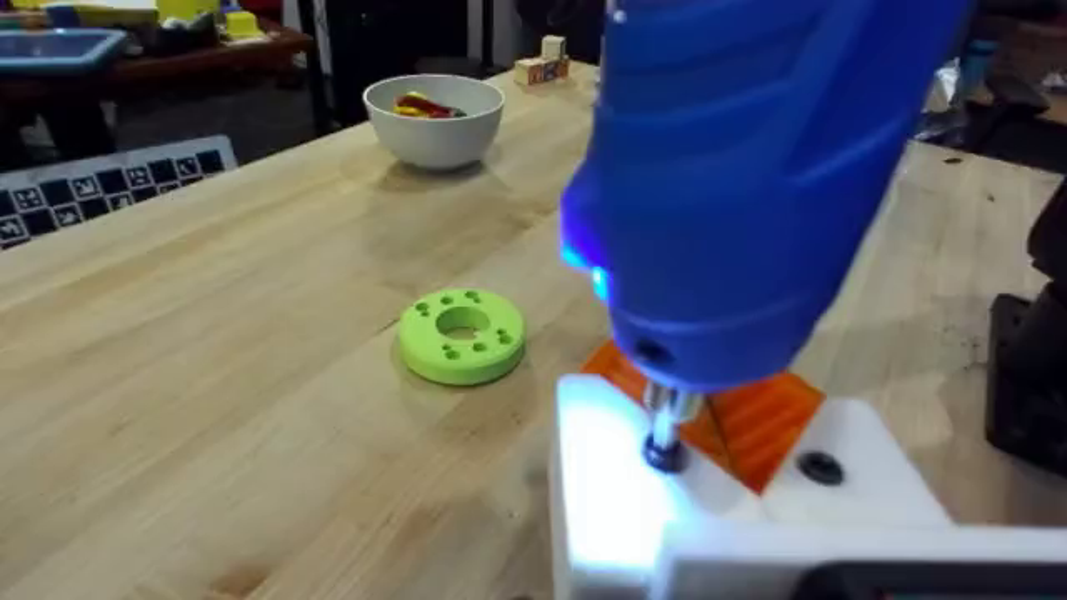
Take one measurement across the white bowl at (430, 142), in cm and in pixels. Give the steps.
Actual size: about 13.0 cm
Endpoints: (372, 122), (499, 122)
Size in the image = 499 - 372 = 127 px
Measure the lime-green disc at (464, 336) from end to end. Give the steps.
Actual size: about 8.5 cm
Endpoints: (399, 336), (524, 336)
Size in the image = 524 - 399 = 125 px
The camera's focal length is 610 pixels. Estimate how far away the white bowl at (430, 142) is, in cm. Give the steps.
Depth = focal length * actual size / size in the image = 610 * 13.0 / 127 = 62.4 cm
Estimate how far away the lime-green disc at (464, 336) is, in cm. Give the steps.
Depth = focal length * actual size / size in the image = 610 * 8.5 / 125 = 41.5 cm
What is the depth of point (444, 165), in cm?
64.4
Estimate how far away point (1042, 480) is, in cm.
36.8
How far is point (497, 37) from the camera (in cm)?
257.6
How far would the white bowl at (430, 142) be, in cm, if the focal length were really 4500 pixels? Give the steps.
Depth = focal length * actual size / size in the image = 4500 * 13.0 / 127 = 460.6 cm
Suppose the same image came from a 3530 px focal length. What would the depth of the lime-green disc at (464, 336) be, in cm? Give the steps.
Depth = focal length * actual size / size in the image = 3530 * 8.5 / 125 = 240.0 cm
